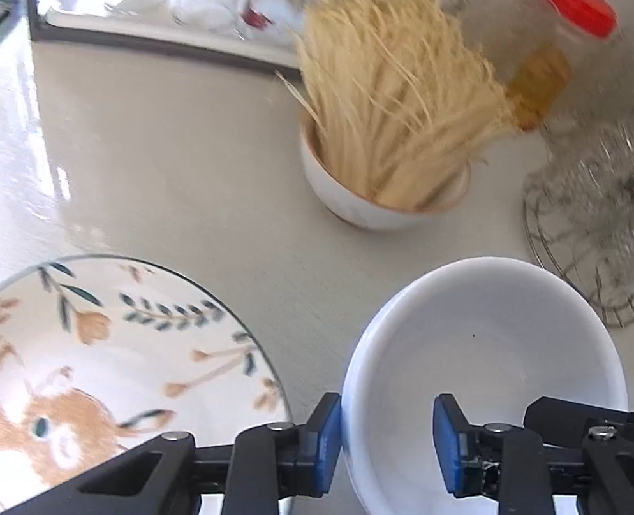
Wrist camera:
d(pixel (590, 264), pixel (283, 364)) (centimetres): 26
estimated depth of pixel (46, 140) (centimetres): 31
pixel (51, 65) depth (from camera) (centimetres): 34
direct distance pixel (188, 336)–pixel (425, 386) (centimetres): 12
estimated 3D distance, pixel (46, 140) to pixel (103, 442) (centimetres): 23
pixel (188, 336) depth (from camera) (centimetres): 24
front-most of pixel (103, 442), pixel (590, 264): pixel (103, 442)
